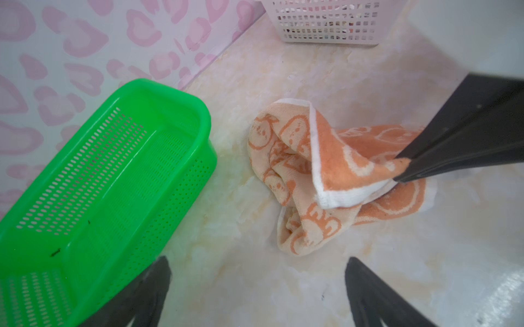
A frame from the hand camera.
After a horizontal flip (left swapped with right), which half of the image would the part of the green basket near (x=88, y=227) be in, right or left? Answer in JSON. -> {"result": "right"}
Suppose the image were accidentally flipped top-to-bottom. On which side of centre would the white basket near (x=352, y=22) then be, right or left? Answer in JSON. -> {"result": "right"}
